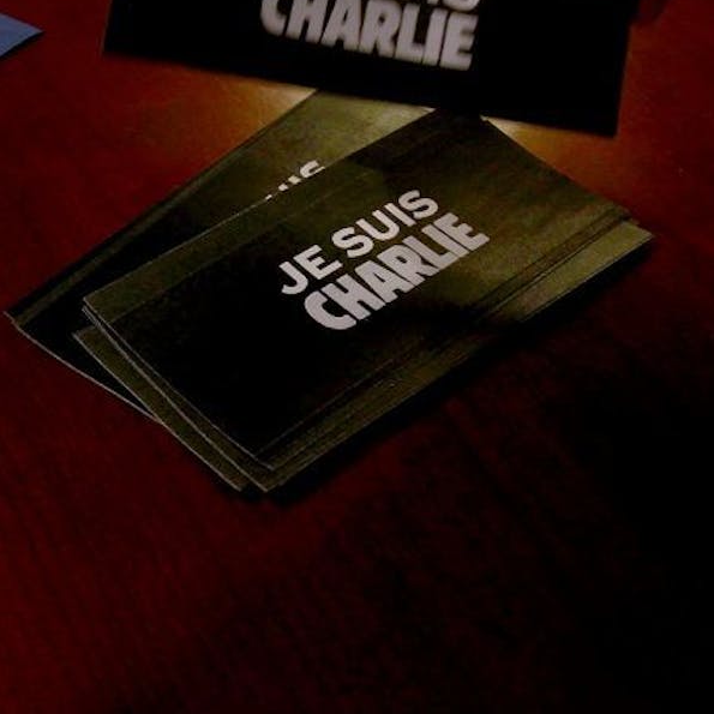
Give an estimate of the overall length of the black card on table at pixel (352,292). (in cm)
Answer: 17.2
